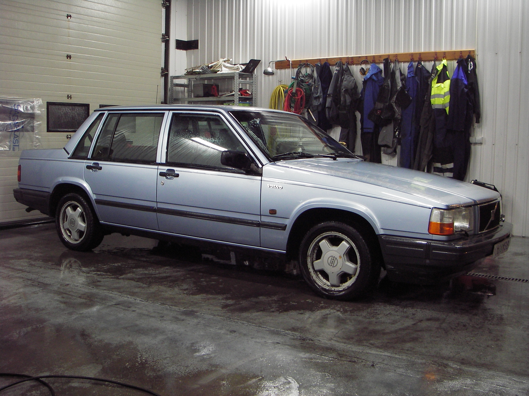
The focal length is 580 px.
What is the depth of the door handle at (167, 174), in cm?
466.5
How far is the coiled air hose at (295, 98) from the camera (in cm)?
783.0
